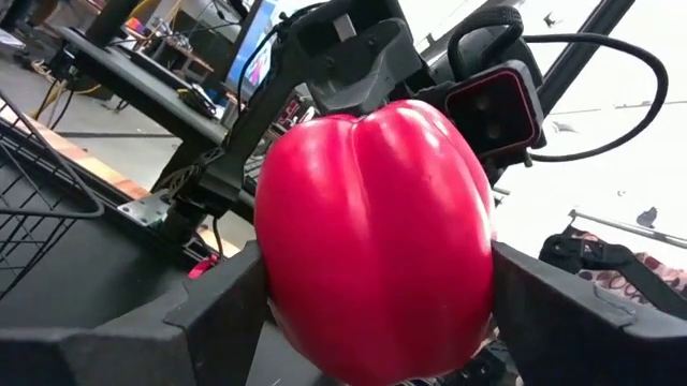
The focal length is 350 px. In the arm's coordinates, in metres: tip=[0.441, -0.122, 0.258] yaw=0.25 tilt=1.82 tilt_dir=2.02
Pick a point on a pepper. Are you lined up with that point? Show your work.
Pepper: pixel (375, 232)
Spot straight below the gripper: below the picture
Offset right in the picture ≈ -0.009 m
Offset up in the picture ≈ -0.020 m (measured parallel to the ground, though from here the point appears above the landing spot)
Picture right, in the arm's axes = (cos(yaw), sin(yaw)) = (cos(0.25), sin(0.25)) = (0.969, 0.247)
Picture up, in the arm's axes = (-sin(yaw), cos(yaw)) = (-0.247, 0.969)
Move = offset right · picture right + offset up · picture up = -0.009 · (0.969, 0.247) + (-0.020) · (-0.247, 0.969) = (-0.004, -0.022) m
Goal = tip + move = (0.441, -0.122) + (-0.004, -0.022) = (0.437, -0.144) m
Distance to move = √((-0.004)² + (-0.022)²) = 0.022 m
Lined up (within 0.02 m)? 0.022 ≥ 0.02, so no
